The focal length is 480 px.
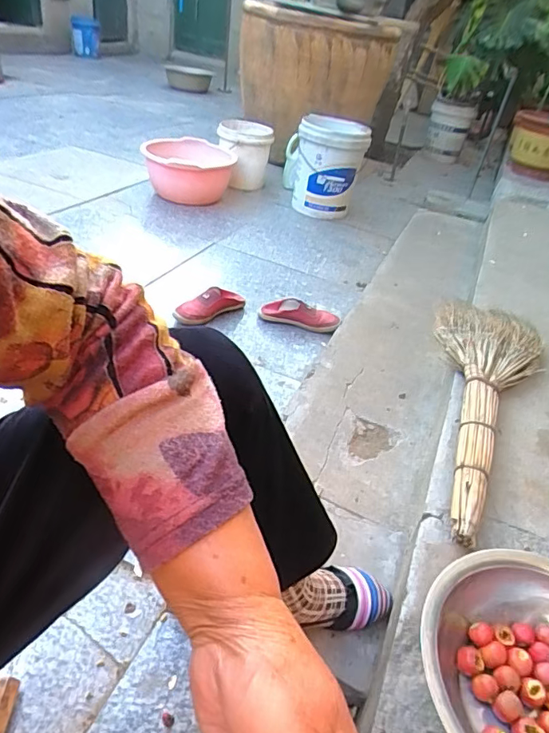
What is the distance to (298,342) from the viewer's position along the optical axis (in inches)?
56.46

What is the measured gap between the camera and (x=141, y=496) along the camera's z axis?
27.8 centimetres

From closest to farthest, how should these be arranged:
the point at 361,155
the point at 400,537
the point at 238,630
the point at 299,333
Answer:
the point at 238,630
the point at 400,537
the point at 299,333
the point at 361,155

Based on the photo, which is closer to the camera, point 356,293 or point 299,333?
point 299,333

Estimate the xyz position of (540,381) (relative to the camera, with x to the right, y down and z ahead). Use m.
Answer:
(0.570, 0.032, 1.038)

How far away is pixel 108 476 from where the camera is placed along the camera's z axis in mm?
289

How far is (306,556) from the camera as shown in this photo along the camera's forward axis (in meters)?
0.570

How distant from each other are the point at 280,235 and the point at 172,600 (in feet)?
6.446

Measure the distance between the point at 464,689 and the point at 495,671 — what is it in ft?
0.125

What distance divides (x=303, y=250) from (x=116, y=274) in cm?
177.8

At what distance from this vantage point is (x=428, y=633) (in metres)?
0.502

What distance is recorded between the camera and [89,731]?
606 mm

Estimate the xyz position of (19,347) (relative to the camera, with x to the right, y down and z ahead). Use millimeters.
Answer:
(-129, -9, 244)

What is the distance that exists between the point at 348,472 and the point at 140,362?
0.699 m

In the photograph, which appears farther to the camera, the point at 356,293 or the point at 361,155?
the point at 361,155

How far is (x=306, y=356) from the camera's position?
137.3 cm

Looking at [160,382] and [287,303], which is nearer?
[160,382]

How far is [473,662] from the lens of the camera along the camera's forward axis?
0.530 m

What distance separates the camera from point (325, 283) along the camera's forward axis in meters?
1.804

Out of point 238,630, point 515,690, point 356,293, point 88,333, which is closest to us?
point 238,630

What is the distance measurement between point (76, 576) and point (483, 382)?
813mm

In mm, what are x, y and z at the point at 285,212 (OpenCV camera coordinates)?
(53, -761, 2400)

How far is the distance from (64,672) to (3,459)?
44.1 centimetres
